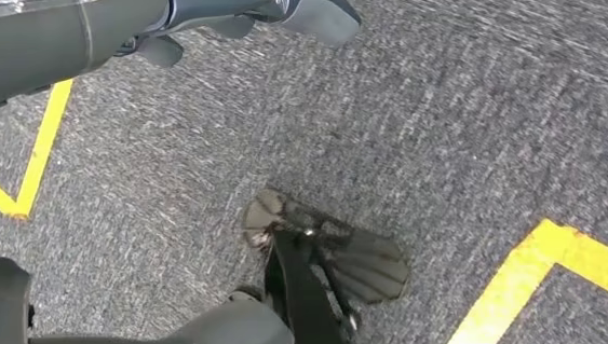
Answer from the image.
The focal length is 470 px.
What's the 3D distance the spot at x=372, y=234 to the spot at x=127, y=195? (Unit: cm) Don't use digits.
Fifteen centimetres.

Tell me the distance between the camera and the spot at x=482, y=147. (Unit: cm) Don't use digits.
Twenty centimetres.

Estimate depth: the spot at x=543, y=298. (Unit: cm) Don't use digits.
Twenty-one centimetres.

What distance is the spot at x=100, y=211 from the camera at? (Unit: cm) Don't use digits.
Twenty-eight centimetres.

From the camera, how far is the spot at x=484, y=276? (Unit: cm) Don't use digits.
Twenty-two centimetres.

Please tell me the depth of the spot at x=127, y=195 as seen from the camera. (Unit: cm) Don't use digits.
Twenty-seven centimetres.

